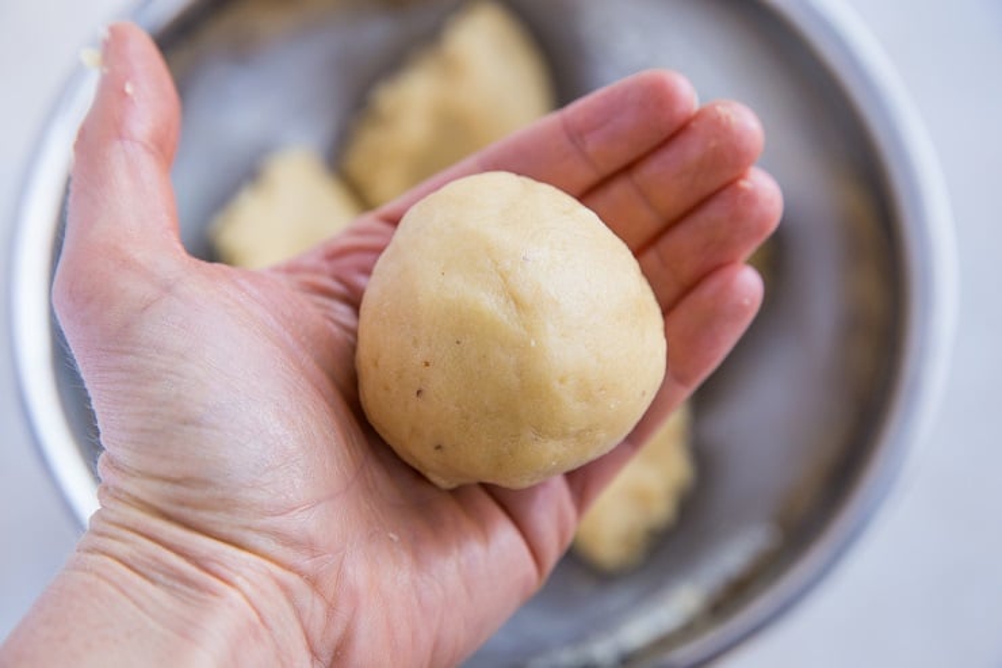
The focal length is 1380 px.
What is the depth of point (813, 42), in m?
0.38
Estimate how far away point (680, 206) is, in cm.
33.5
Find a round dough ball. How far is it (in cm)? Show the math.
Location: (505, 335)
Edge pixels: (473, 481), (540, 183)
Apparent size = √((540 - 473)² + (481 - 183)²) = 305 px
Real size ≈ 6.4 cm
Depth = focal length × real size / apparent size = 1380 × 6.4 / 305 = 29.0 cm
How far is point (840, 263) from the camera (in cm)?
40.1
